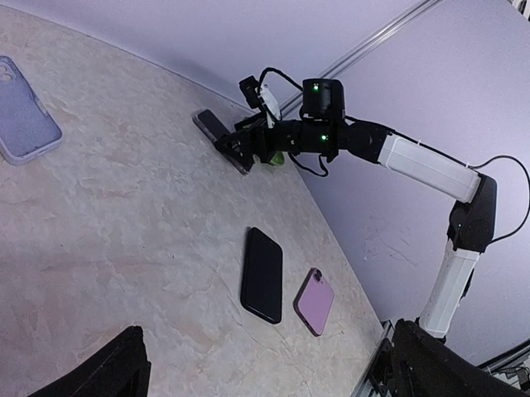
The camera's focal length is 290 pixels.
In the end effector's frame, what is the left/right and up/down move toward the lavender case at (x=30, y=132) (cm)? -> Left: 23.8 cm and up: 4.9 cm
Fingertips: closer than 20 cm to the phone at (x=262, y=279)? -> Nope
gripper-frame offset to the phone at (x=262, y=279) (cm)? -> Left: 0.5 cm, down: 18.9 cm and forward: 24.7 cm
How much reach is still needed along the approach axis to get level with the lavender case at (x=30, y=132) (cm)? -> 16.8 cm
